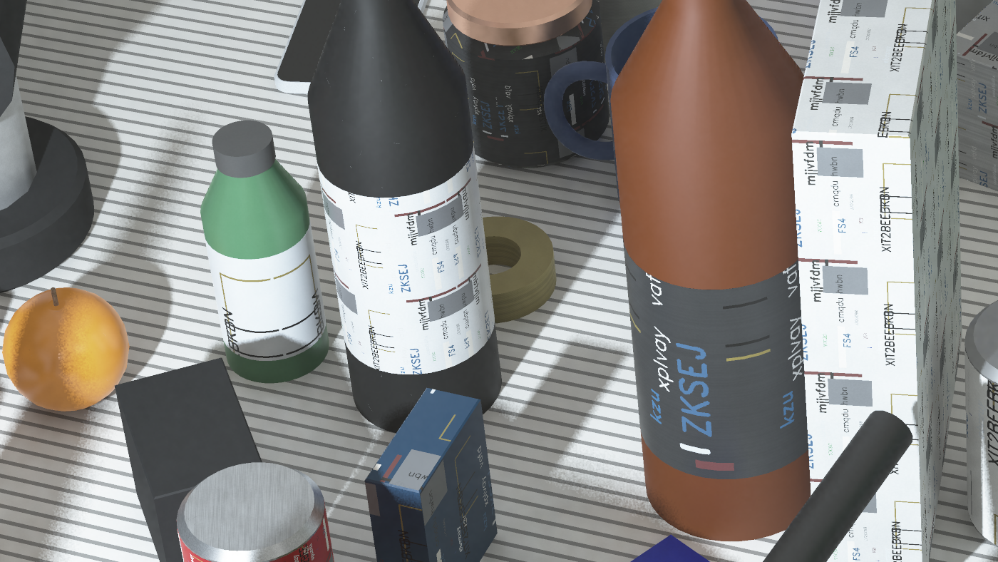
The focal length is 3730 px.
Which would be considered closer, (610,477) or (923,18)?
(923,18)

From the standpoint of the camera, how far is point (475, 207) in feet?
5.917

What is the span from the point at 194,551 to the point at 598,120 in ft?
1.570

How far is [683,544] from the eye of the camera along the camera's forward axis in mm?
1777

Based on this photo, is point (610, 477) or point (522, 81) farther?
point (522, 81)

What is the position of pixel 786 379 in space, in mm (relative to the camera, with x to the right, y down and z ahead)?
(133, 45, 1728)

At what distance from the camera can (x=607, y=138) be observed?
2040mm

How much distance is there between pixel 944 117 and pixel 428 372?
0.292 m

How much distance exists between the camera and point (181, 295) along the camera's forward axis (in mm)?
1966

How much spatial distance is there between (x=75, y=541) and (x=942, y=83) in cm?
47.8

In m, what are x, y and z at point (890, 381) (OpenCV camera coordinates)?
(0.174, 0.044, 1.654)

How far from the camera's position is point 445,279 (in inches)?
71.07

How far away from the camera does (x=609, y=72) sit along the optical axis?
193.6 cm

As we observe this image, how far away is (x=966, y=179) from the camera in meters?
1.980

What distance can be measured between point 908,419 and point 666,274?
0.127 metres

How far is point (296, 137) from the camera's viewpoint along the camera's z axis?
206.7 centimetres

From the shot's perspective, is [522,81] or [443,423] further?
[522,81]

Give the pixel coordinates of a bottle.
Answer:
(262, 259)
